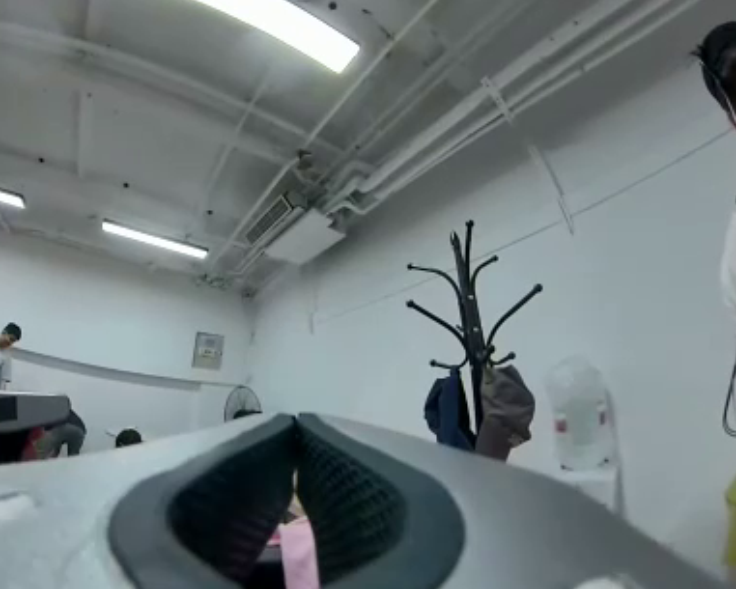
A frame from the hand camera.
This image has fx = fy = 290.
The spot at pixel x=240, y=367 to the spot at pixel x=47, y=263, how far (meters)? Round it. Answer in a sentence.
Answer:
The real-world distance between the spot at pixel x=240, y=367 and the spot at pixel x=47, y=263 is approximately 3.3 m.
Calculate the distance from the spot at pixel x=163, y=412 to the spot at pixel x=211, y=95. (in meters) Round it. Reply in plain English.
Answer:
Straight-line distance, the spot at pixel x=163, y=412 to the spot at pixel x=211, y=95: 4.0 m.
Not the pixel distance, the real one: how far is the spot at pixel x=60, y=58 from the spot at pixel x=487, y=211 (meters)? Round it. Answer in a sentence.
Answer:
The spot at pixel x=487, y=211 lies at a distance from the spot at pixel x=60, y=58 of about 3.6 m.
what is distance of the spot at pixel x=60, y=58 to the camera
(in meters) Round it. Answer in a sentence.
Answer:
From the lens, the spot at pixel x=60, y=58 is about 1.0 m away.
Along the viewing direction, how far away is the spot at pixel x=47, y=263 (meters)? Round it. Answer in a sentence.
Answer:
The photo places the spot at pixel x=47, y=263 at a depth of 2.5 m.
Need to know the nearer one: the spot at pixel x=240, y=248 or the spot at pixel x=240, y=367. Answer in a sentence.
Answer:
Comparing how far the spot at pixel x=240, y=248 and the spot at pixel x=240, y=367 are from the camera, the nearer is the spot at pixel x=240, y=248.
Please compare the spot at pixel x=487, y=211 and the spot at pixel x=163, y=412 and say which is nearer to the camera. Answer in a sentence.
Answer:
From the camera's viewpoint, the closer of the spot at pixel x=487, y=211 and the spot at pixel x=163, y=412 is the spot at pixel x=487, y=211.
